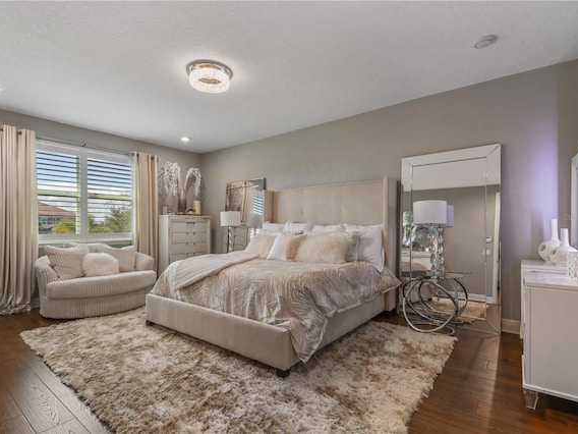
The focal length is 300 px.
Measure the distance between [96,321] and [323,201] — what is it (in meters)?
3.14

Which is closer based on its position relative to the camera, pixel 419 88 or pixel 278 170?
pixel 419 88

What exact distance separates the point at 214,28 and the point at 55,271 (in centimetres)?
329

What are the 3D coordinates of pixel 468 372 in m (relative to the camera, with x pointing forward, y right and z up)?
(2.29, 1.31, -1.14)

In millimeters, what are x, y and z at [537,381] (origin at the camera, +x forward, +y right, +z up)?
(1859, 1462, -970)

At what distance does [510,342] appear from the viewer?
2.89 m

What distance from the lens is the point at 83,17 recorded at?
2089mm

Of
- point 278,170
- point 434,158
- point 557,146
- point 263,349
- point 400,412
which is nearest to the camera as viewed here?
point 400,412

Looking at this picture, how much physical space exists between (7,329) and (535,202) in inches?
214

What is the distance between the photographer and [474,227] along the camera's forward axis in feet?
10.8

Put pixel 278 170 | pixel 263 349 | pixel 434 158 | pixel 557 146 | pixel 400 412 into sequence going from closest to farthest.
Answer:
pixel 400 412 → pixel 263 349 → pixel 557 146 → pixel 434 158 → pixel 278 170

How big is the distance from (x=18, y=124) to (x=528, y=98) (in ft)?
19.4

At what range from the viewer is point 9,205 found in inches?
141

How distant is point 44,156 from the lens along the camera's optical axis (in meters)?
4.06

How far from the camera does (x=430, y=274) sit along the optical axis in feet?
10.9

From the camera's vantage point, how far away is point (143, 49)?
2.49 metres

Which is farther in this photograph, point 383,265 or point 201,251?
point 201,251

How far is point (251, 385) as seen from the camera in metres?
2.01

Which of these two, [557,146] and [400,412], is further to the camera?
[557,146]

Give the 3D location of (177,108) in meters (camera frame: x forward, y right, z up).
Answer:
(3.80, -1.43, 1.38)

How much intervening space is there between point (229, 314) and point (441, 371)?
65.0 inches

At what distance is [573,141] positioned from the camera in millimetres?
2874

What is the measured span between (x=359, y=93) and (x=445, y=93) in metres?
0.96
